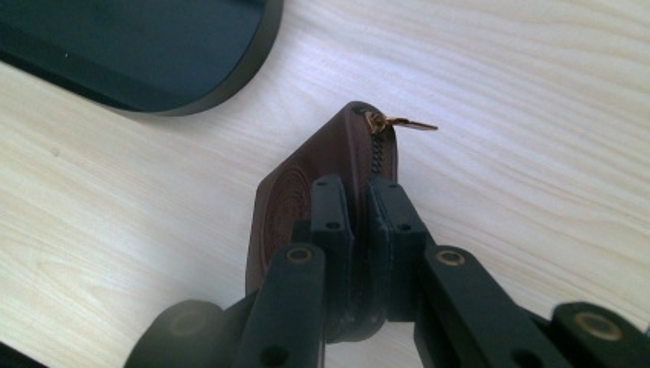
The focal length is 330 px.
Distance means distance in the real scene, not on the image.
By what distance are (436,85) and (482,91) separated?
0.027 m

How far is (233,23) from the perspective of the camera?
0.207 meters

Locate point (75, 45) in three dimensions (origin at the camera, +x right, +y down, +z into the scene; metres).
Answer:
(-0.164, -0.092, 0.219)

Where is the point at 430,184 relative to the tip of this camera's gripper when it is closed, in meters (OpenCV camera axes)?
(0.057, -0.006, 0.095)

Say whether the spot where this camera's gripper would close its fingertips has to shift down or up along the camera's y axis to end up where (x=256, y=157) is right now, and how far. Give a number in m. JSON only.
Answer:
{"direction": "up", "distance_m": 0.024}

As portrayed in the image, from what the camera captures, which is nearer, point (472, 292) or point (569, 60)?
point (472, 292)

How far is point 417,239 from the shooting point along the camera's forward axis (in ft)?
0.254

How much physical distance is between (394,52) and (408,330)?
177 millimetres

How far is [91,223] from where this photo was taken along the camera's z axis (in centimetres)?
23.1

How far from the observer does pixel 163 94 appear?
21.6cm

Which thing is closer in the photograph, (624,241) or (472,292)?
(472,292)

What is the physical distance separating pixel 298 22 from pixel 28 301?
0.898 ft

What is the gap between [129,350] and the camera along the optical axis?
0.782 feet

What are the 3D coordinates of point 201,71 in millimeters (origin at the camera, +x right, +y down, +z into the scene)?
(-78, -72, 212)

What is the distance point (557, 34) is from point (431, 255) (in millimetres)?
193

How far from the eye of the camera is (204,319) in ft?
0.187

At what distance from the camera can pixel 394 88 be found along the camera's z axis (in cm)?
20.4

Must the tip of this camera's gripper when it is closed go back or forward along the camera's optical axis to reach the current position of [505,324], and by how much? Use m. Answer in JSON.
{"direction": "back", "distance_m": 0.060}

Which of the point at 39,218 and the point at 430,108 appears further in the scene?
the point at 39,218

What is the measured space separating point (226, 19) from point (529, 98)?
0.191 m

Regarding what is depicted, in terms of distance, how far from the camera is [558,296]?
0.208 metres

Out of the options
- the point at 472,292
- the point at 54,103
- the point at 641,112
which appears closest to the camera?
the point at 472,292

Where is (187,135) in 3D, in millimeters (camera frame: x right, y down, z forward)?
(-90, -31, 219)

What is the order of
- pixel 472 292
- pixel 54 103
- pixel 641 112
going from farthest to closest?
pixel 54 103 > pixel 641 112 > pixel 472 292

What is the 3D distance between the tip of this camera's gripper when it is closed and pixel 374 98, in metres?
0.112

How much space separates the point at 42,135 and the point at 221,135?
5.03 inches

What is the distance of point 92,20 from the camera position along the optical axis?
21.6 cm
